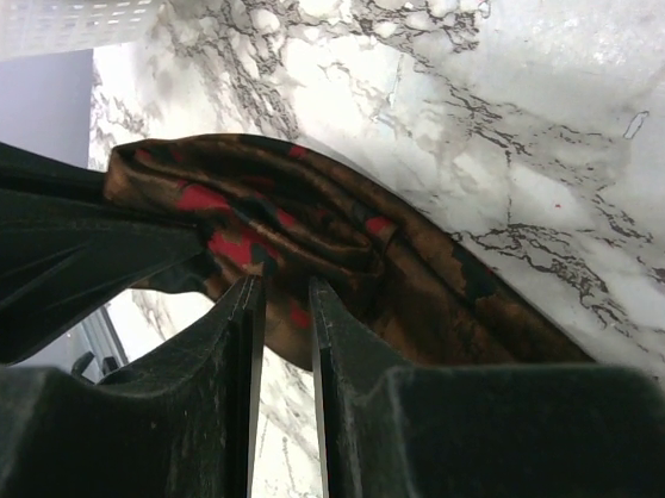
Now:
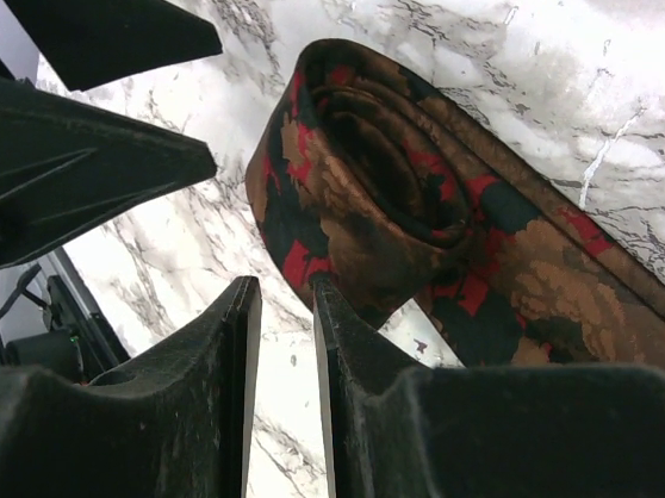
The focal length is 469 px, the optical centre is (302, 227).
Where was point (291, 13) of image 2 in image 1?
[316, 105]
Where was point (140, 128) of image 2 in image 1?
moved
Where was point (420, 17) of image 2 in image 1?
[485, 119]
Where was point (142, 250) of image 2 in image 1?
hidden
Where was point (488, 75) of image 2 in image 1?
[600, 215]
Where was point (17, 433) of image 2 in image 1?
on the gripper
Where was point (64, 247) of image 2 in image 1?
[116, 329]
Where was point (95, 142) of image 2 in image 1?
moved
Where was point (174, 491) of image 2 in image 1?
on the gripper
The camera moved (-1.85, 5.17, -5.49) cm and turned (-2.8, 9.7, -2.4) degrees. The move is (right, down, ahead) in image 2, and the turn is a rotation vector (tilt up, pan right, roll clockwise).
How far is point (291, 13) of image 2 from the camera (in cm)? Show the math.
Same point in image 1: (316, 105)
Lens distortion: small
Without the rotation = (316, 105) rotated by (2.8, -9.7, 2.4) degrees = (242, 78)
Disparity in y = 78 - 13 = 65 px
Pixels from centre = 78 - 227 = -149 px
Depth = (focal length * move down - pixels from centre * move ahead) / disparity = (469 * 5.17 - (-149) * (-5.49)) / 65 = (2424.73 - 818.01) / 65 = 1606.72 / 65 = 24.7 cm
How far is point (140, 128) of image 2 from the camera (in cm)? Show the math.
Same point in image 1: it moved, so can't triangulate
Depth by eye: about 14.0 cm
